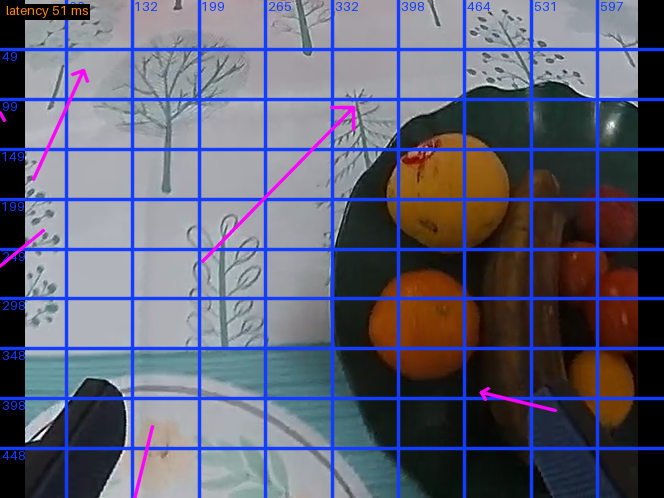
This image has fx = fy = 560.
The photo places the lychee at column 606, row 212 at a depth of 24.9 centimetres.
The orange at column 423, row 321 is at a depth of 21.7 centimetres.
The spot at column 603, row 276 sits 22.4 centimetres from the camera.
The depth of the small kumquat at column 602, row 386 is 21.0 centimetres.
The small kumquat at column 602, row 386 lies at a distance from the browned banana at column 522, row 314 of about 4.8 centimetres.
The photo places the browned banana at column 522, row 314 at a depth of 21.6 centimetres.
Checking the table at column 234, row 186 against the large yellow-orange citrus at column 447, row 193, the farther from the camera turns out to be the table.
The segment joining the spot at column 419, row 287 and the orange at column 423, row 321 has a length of 1.4 centimetres.
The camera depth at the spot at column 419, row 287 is 22.3 centimetres.
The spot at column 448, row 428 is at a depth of 22.2 centimetres.
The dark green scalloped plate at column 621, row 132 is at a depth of 28.3 centimetres.
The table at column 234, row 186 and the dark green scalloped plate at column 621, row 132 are 21.9 centimetres apart.
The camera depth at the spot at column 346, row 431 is 23.7 centimetres.
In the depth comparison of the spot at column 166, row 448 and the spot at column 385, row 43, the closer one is the spot at column 166, row 448.
